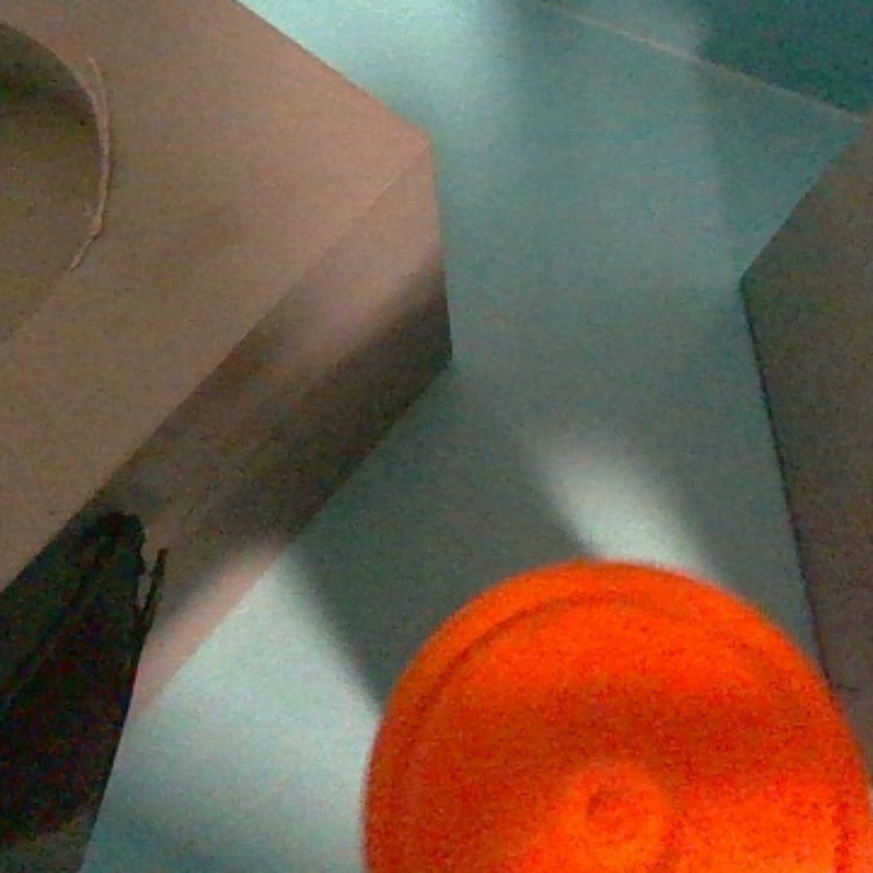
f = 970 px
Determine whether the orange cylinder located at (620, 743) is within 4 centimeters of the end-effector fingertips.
yes
